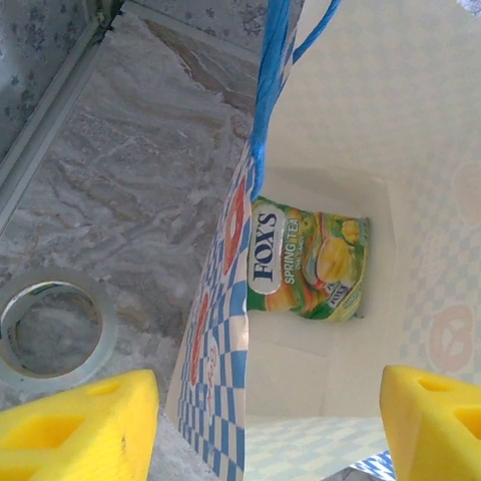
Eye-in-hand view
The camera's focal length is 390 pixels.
Q1. Suppose you trimmed away the right half of the picture. Would most of the paper bag at <424, 120> remain?
A1. no

Q2. To drag a cursor across this photo from the green-yellow snack packet at <307, 256> to the tape roll, which way would you move the mouse, left or right?
A2. left

Q3. Suppose the picture is mirrored left-to-right. Is the green-yellow snack packet at <307, 256> then to the right or left of the tape roll?
A3. left

